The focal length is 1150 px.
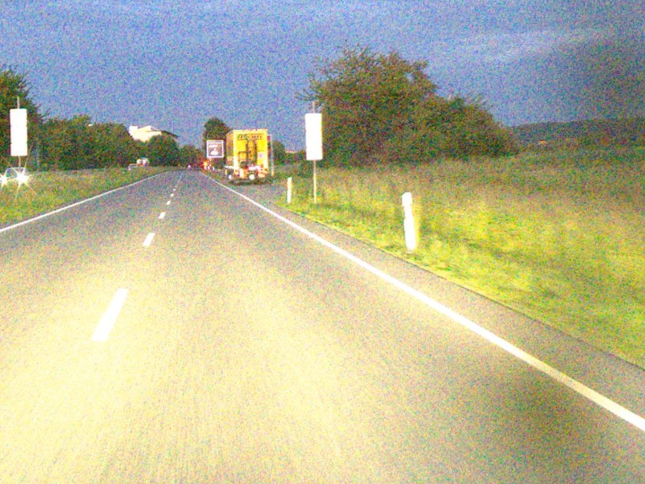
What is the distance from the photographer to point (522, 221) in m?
20.6

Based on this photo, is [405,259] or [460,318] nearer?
[460,318]

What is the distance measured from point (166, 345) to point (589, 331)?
4.09 m

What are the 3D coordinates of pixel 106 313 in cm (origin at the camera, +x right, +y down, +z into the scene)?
(-228, 72, 1207)

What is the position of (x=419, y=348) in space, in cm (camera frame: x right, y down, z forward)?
(82, 86, 998)

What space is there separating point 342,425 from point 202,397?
125cm

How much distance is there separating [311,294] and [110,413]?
270 inches

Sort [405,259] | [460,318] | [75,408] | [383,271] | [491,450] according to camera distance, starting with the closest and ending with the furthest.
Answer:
[491,450]
[75,408]
[460,318]
[383,271]
[405,259]

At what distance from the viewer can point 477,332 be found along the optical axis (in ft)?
35.8

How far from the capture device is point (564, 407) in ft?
25.1

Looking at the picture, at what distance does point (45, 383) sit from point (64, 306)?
4.54 m

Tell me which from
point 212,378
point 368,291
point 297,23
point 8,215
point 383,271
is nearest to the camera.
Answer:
point 212,378

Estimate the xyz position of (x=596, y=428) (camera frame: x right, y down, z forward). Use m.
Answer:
(1.62, 1.05, 7.06)

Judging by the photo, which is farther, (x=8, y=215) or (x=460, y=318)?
(x=8, y=215)

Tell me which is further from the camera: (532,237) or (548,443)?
(532,237)

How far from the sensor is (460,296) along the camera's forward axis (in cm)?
1376

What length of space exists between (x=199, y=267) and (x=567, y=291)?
19.4 feet

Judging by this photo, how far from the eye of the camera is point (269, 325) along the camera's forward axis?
11228 mm

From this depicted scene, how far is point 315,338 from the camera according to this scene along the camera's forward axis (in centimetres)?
1044

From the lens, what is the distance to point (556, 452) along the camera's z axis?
663 centimetres

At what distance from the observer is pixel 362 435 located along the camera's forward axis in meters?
6.81

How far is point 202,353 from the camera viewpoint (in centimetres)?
963

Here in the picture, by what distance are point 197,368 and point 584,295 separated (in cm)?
629
